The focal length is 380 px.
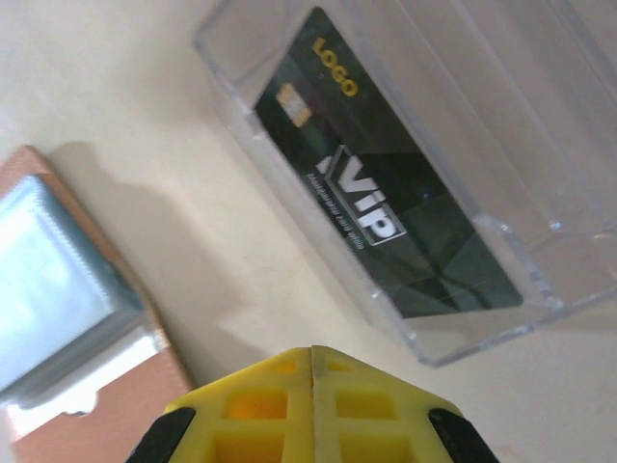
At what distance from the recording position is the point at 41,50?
0.148 metres

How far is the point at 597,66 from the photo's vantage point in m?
0.114

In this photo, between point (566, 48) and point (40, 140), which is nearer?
point (566, 48)

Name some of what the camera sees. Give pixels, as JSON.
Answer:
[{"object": "clear plastic box", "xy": [501, 116]}]

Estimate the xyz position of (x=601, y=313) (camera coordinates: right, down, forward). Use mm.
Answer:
(100, 28, 127)

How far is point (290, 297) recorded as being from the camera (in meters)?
0.148

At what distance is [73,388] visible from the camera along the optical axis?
0.544 feet

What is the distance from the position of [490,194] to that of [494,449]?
0.098 metres

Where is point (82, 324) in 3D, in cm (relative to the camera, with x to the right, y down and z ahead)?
(-9.2, 3.8, 15.4)

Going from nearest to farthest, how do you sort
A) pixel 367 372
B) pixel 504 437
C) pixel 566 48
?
pixel 367 372 → pixel 566 48 → pixel 504 437

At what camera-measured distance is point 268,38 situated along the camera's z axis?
0.428 feet

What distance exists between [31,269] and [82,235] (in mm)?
26

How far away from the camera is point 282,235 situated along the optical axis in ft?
0.472

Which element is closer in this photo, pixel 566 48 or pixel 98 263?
pixel 566 48

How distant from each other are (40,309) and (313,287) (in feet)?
0.378

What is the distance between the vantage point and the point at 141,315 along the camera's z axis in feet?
0.516

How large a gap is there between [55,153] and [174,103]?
0.193ft

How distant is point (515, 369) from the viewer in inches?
5.38
